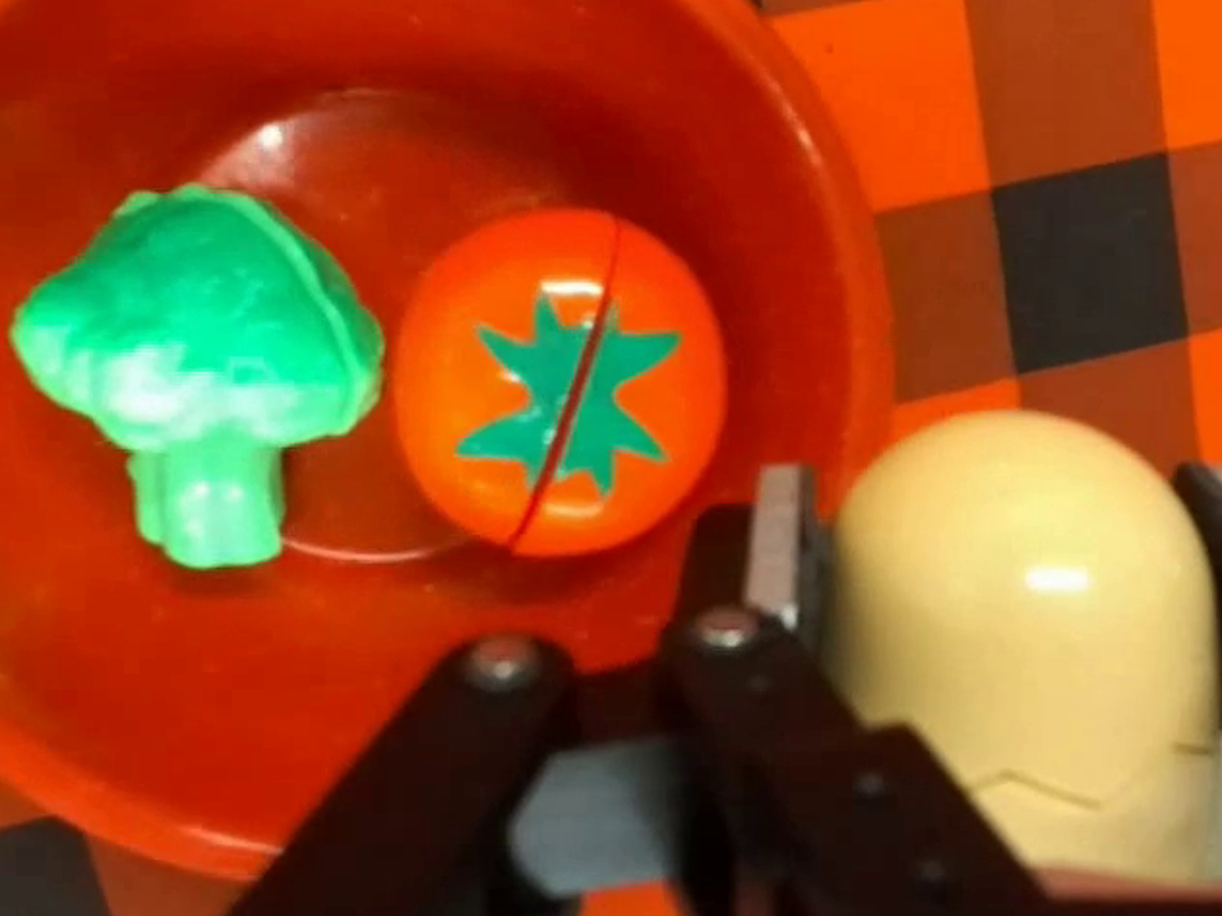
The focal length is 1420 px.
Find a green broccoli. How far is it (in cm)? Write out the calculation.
Location: (198, 334)
Endpoints: (128, 449), (327, 254)
Apparent size = sqrt((327 - 128)**2 + (449 - 254)**2) = 279 px
Real size ~ 4.3 cm
Distance = focal length * real size / apparent size = 1420 * 4.3 / 279 = 21.9 cm
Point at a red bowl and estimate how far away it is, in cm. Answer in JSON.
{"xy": [370, 30], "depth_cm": 24.4}
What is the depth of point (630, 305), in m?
0.234
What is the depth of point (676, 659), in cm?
12.3
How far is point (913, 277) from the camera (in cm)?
28.9
